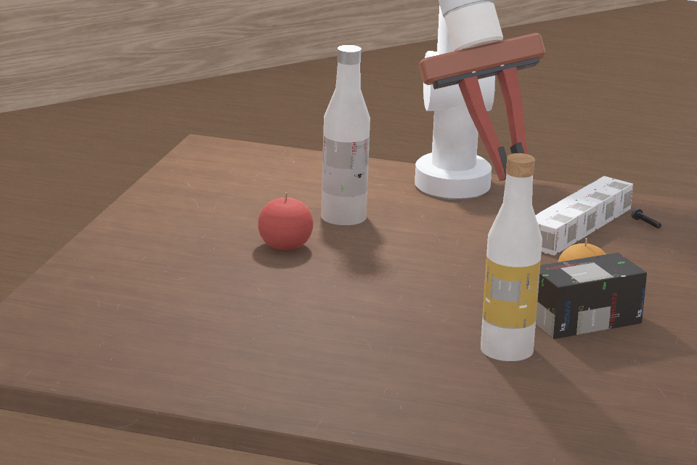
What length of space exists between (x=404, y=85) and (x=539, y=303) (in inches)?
143.53

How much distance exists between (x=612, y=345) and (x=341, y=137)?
0.475m

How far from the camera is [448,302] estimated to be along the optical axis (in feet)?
7.340

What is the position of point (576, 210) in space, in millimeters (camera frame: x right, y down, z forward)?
(294, -29, 2422)

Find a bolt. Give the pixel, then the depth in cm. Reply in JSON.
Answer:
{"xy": [640, 215], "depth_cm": 248.8}

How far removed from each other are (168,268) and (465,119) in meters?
0.478

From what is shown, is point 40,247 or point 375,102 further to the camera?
point 375,102

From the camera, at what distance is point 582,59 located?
6.088 meters

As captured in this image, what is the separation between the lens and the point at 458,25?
2.096 m

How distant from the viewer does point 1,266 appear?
4424 millimetres

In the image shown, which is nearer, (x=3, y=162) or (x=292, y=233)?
(x=292, y=233)

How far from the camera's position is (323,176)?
96.17 inches

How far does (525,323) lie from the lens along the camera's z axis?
82.10 inches

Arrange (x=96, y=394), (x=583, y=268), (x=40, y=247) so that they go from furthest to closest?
(x=40, y=247) > (x=583, y=268) > (x=96, y=394)

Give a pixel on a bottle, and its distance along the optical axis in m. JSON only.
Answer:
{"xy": [345, 145], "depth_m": 2.405}

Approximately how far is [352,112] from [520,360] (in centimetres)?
45.6

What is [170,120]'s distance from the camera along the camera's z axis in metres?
5.405

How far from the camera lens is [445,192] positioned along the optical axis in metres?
2.537

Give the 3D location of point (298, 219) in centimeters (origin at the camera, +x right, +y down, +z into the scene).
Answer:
(-6.3, -1.7, 233.3)
